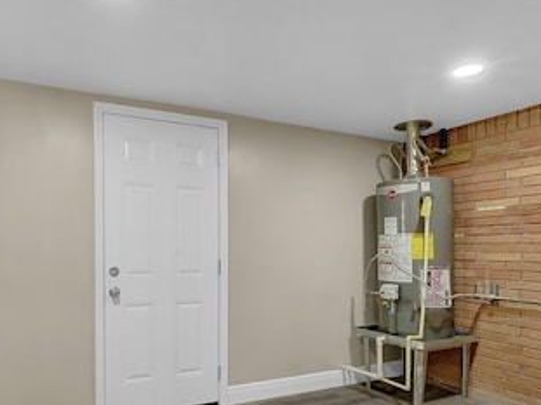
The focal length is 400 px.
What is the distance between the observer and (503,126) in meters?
3.74

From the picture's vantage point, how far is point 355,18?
2127mm

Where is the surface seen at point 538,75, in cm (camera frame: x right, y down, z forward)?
(162, -76, 297)

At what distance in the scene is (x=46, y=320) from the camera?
94.3 inches

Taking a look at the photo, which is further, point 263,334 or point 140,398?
point 263,334

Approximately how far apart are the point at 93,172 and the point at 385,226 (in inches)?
99.0

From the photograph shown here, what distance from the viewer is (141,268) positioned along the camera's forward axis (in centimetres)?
283

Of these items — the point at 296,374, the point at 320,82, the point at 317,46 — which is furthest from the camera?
the point at 296,374

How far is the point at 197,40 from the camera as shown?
219 centimetres

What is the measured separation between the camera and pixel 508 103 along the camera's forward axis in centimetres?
350

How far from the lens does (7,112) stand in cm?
242

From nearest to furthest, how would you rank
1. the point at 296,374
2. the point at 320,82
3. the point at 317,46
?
the point at 317,46 → the point at 320,82 → the point at 296,374

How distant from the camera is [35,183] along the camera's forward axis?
2462mm

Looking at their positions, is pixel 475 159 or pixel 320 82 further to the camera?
pixel 475 159

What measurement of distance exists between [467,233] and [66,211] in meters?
3.35

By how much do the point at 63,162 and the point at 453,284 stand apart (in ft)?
11.3

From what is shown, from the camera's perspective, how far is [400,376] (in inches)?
159

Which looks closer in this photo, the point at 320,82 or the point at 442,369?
the point at 320,82

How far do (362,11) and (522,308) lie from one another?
2.70 metres

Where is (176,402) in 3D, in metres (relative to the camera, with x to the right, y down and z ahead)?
(-0.74, 1.55, 2.86)

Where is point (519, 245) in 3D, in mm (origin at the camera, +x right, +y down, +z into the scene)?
(1886, 382, 3526)

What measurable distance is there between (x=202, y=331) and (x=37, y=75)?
7.00 ft

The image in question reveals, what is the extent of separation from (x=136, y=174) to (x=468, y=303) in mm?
3053
